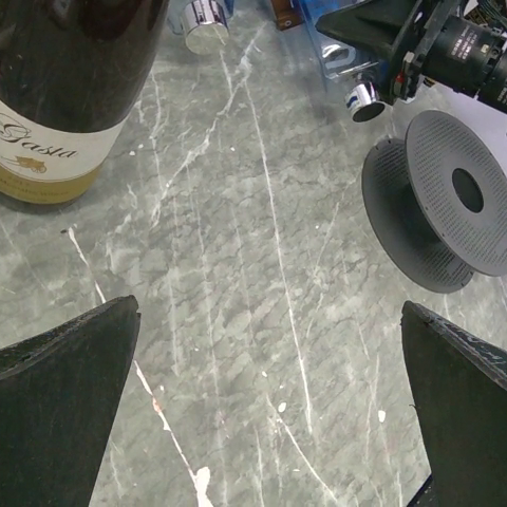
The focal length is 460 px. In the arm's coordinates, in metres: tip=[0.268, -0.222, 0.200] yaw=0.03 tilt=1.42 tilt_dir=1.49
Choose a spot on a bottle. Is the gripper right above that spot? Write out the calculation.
Bottle: pixel (62, 52)
Spot straight below the gripper: (110, 398)
Gap right in the image ≈ -0.081 m
Gap up in the image ≈ 0.101 m
Image right, in the arm's axes = (cos(yaw), sin(yaw)) = (cos(0.03), sin(0.03)) = (1.000, 0.030)
Image up, in the arm's axes = (-sin(yaw), cos(yaw)) = (-0.030, 1.000)
Move = gap right * image right + gap up * image up = -0.081 * (1.000, 0.030) + 0.101 * (-0.030, 1.000) = (-0.084, 0.099) m
Goal = tip + move = (0.268, -0.222) + (-0.084, 0.099) = (0.184, -0.123) m
Length of the move = sqrt((-0.084)^2 + 0.099^2) = 0.130 m
Lined up (within 0.02 m)? 0.130 >= 0.02, so no
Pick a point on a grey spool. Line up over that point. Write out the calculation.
Grey spool: pixel (424, 258)
Spot straight below the gripper: (110, 398)
Gap right in the image ≈ 0.307 m
Gap up in the image ≈ 0.188 m
Image right, in the arm's axes = (cos(yaw), sin(yaw)) = (cos(0.03), sin(0.03)) = (1.000, 0.030)
Image up, in the arm's axes = (-sin(yaw), cos(yaw)) = (-0.030, 1.000)
Move = gap right * image right + gap up * image up = 0.307 * (1.000, 0.030) + 0.188 * (-0.030, 1.000) = (0.301, 0.197) m
Goal = tip + move = (0.268, -0.222) + (0.301, 0.197) = (0.569, -0.025) m
Length of the move = sqrt(0.301^2 + 0.197^2) = 0.360 m
Lined up already (within 0.02 m)? 0.360 >= 0.02, so no
